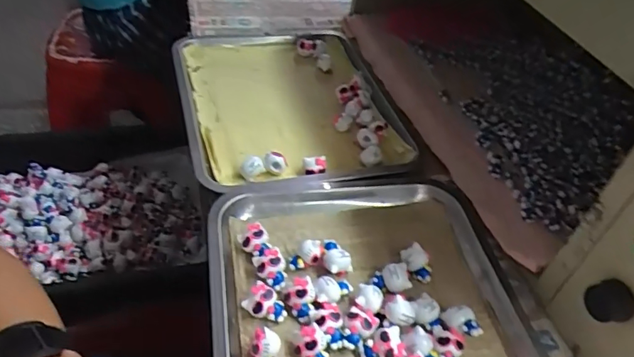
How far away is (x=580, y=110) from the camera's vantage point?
2.017 feet

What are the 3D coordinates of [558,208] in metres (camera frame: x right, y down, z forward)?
(0.254, 0.032, 0.519)

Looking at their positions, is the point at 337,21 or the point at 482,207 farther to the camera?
the point at 337,21

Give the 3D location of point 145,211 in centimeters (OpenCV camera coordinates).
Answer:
(-25.9, 5.0, 74.5)

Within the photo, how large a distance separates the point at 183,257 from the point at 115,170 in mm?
213

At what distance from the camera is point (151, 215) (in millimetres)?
741

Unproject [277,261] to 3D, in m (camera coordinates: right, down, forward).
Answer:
(-0.034, 0.072, 0.426)

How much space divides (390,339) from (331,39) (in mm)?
528

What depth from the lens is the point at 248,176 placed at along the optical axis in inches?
20.62

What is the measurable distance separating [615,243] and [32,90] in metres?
1.648

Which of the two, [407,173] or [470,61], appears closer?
[407,173]

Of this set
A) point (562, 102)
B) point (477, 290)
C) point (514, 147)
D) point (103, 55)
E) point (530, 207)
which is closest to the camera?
point (477, 290)

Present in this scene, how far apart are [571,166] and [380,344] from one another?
339mm

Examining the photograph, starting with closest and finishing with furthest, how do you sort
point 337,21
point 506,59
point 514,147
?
point 514,147, point 506,59, point 337,21

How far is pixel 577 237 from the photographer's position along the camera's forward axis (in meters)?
0.404

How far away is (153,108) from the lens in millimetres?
1159

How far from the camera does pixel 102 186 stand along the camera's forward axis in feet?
2.548

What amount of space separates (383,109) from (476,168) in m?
0.144

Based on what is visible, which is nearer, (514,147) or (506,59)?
(514,147)

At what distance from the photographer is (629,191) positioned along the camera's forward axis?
1.160 feet

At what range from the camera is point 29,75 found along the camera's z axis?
1.512 meters

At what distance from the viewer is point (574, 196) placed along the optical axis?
0.542 meters

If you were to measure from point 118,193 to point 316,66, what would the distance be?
362 millimetres
